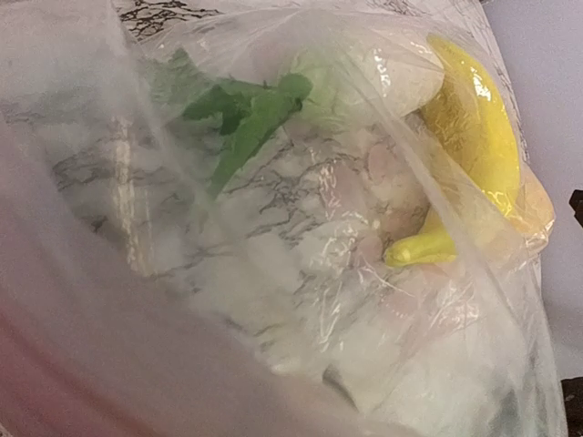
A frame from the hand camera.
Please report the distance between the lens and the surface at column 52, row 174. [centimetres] 8.3 centimetres.
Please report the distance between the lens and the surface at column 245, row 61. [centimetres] 13.0 centimetres.
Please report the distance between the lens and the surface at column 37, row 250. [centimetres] 7.8 centimetres.
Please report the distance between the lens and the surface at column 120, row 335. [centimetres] 9.2 centimetres.
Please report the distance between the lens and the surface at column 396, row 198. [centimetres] 18.3 centimetres.
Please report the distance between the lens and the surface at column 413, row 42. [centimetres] 14.4 centimetres.
